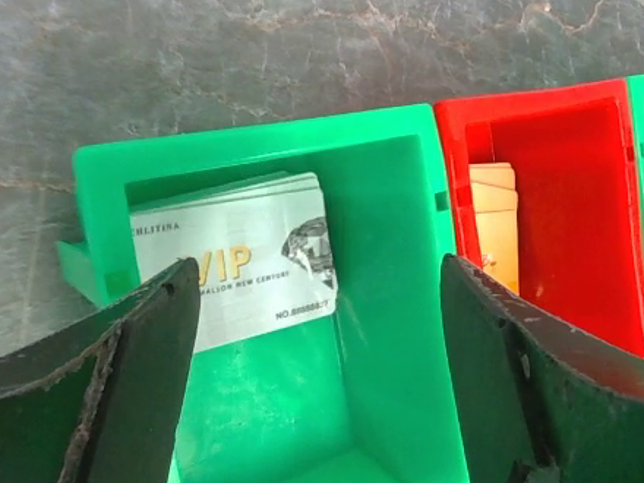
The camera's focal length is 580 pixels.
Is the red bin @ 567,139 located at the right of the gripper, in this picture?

Yes

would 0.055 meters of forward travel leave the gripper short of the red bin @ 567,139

Yes

